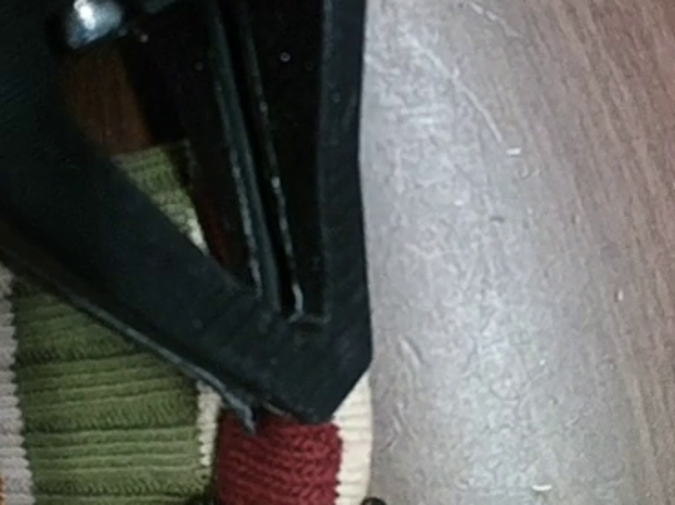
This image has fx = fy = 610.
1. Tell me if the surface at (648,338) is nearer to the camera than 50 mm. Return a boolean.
False
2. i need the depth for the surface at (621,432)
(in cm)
11.3 cm.
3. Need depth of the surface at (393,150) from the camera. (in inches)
4.4 in or so.
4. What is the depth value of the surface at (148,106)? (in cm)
I'd estimate 10.5 cm.
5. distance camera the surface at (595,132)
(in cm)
11.9 cm or so.
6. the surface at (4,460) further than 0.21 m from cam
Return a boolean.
False
